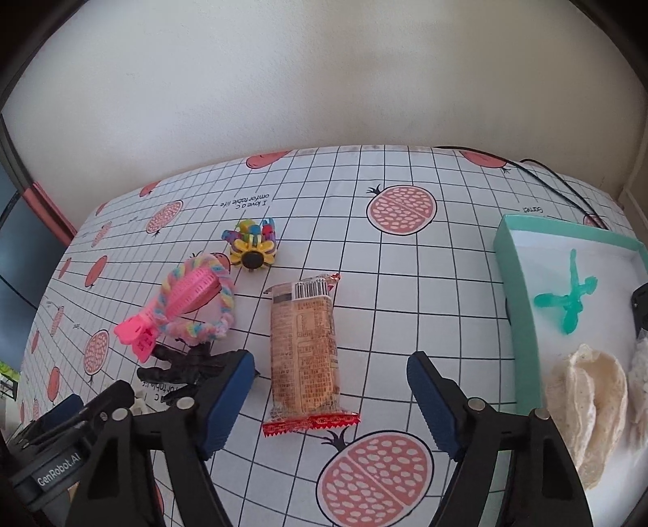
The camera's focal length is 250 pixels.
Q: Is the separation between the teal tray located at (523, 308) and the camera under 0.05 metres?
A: nope
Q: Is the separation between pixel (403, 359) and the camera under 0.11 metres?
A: nope
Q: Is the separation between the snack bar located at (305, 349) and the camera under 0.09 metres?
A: nope
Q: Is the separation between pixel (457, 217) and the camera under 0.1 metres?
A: nope
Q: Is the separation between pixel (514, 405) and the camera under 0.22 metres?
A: yep
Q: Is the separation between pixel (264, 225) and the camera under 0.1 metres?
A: nope
